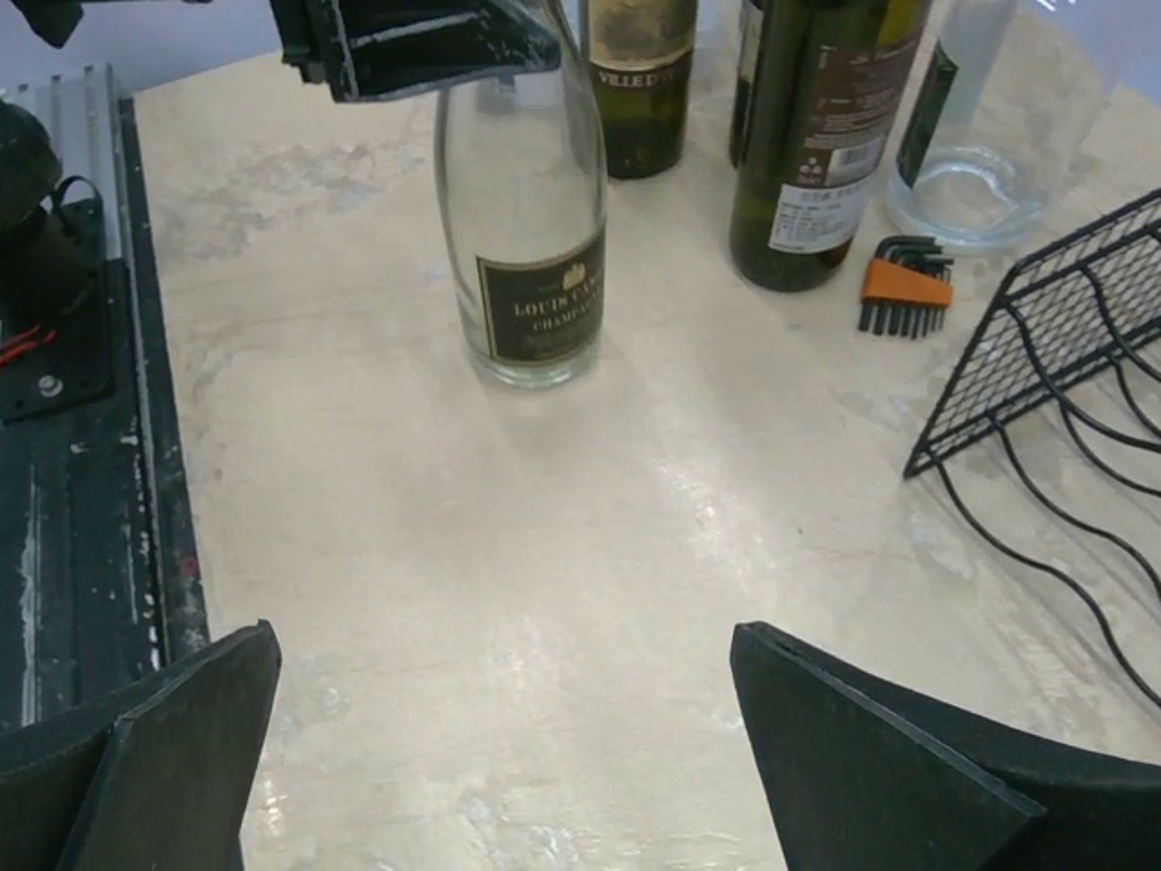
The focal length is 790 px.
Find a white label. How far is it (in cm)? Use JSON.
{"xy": [820, 213], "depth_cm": 43.3}
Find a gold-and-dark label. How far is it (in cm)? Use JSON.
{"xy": [543, 298], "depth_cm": 39.7}
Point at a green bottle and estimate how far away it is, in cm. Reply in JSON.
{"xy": [648, 62], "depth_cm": 48.3}
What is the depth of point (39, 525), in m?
0.45
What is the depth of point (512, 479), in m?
0.44
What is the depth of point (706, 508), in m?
0.41
